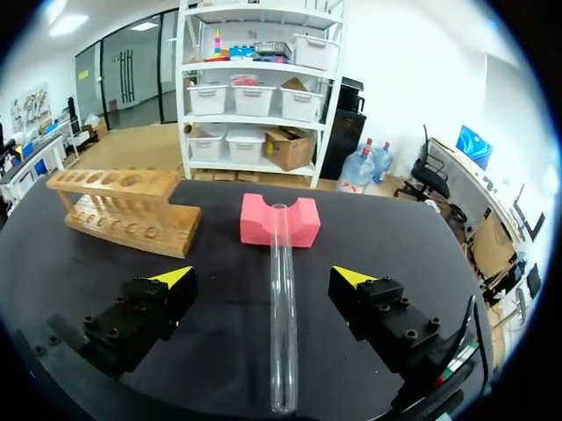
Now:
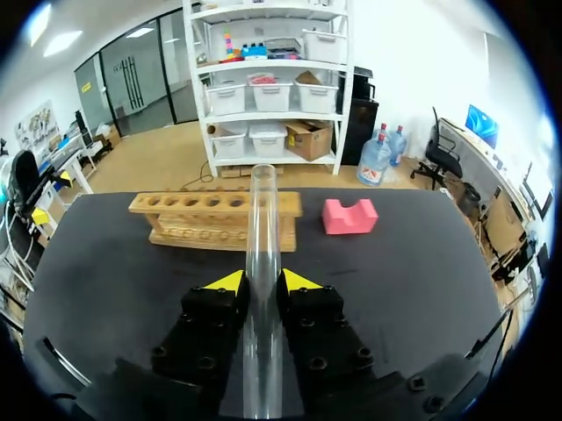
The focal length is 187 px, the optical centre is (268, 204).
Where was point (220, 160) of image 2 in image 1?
[195, 162]
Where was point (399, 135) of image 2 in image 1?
[385, 152]
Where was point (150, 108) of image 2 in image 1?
[142, 105]
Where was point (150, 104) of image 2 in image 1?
[143, 101]
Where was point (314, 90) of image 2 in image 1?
[297, 96]
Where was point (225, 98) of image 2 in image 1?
[205, 98]
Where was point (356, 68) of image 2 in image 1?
[346, 79]
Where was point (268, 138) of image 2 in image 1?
[245, 143]
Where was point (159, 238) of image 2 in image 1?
[70, 220]
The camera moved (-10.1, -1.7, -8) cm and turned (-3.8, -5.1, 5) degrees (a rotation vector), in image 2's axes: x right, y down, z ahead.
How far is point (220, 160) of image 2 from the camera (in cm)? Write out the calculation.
Match in image 1: (195, 162)
Lens distortion: too large to triangulate
Estimated depth ≈ 157.9 cm
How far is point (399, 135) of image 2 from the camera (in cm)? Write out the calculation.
Match in image 1: (385, 152)
Lens distortion: too large to triangulate
Estimated depth ≈ 152.4 cm
